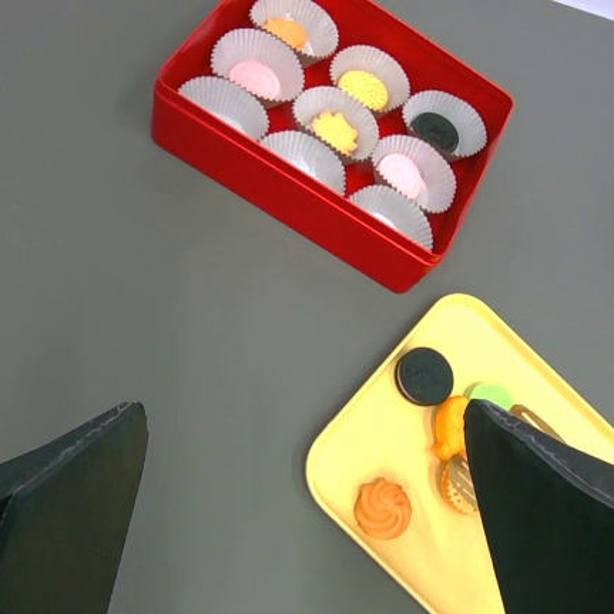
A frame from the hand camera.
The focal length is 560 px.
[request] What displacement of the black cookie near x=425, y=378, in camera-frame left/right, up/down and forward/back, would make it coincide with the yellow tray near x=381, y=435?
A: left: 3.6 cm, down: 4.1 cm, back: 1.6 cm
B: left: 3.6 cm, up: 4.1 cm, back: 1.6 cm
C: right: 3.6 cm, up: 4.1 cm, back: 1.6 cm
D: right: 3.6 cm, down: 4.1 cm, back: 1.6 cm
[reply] A: left: 3.6 cm, down: 4.1 cm, back: 1.6 cm
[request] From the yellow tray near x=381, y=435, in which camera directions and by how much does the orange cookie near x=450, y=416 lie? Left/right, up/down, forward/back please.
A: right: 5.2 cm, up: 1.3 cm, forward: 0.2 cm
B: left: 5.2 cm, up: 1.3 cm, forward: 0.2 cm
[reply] A: right: 5.2 cm, up: 1.3 cm, forward: 0.2 cm
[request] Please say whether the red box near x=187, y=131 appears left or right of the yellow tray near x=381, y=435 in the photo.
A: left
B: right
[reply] A: left
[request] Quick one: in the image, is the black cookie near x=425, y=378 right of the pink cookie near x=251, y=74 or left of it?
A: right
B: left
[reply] A: right
